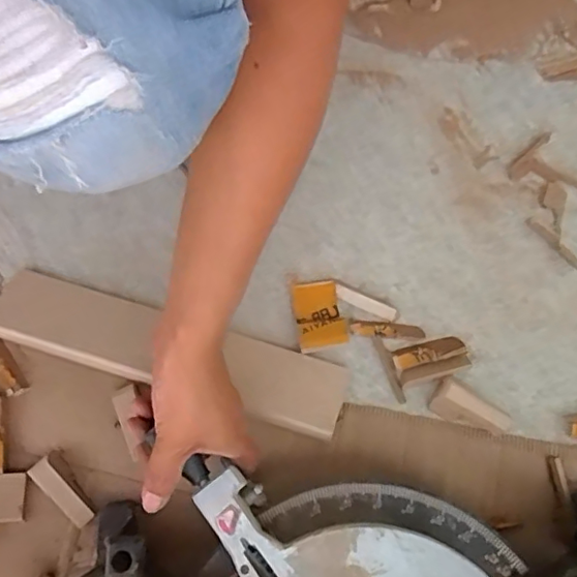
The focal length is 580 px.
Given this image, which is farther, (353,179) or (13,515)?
(353,179)

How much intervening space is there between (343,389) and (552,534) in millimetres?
220

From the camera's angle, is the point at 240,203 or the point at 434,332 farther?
the point at 434,332

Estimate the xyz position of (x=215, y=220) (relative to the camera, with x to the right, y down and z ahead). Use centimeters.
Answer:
(-4.7, -4.6, 39.7)

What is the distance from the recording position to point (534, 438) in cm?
52.6

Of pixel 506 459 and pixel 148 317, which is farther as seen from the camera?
pixel 148 317

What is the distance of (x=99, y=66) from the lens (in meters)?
0.201

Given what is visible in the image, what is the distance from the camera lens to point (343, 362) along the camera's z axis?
0.557 metres

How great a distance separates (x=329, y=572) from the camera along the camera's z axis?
0.436 meters

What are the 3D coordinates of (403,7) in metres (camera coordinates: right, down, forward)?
(0.135, -0.322, 0.664)

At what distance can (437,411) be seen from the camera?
1.775 ft

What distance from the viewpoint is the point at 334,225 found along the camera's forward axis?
23.65 inches

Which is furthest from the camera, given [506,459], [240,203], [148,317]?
[148,317]

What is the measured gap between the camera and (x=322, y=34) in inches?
13.78

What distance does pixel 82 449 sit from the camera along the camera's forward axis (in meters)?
0.549

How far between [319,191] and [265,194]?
0.763 feet

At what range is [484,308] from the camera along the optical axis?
1.852 ft

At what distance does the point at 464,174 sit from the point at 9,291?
0.479 m

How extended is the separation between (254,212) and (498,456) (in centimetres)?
32.3

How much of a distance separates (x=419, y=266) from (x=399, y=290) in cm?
3.3

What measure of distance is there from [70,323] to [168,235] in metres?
0.127

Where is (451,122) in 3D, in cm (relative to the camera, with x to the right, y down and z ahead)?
(17.9, -18.0, 62.6)

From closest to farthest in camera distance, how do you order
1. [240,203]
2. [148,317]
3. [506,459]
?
[240,203] < [506,459] < [148,317]
